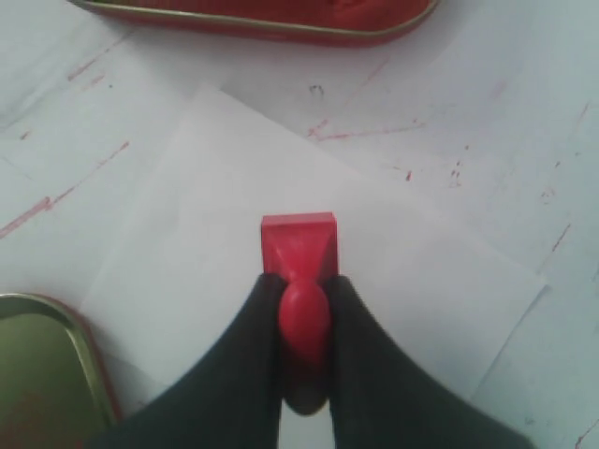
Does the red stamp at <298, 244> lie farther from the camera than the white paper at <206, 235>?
no
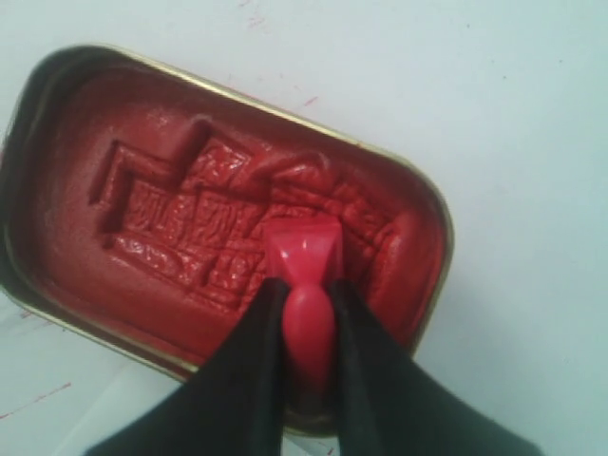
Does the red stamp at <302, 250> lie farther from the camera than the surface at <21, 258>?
no
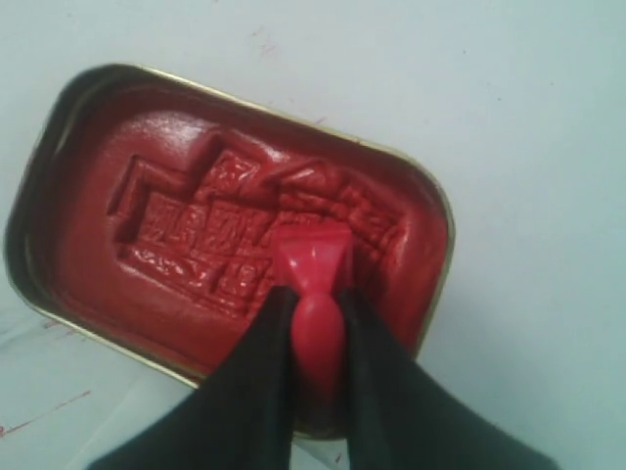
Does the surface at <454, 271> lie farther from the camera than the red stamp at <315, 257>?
yes
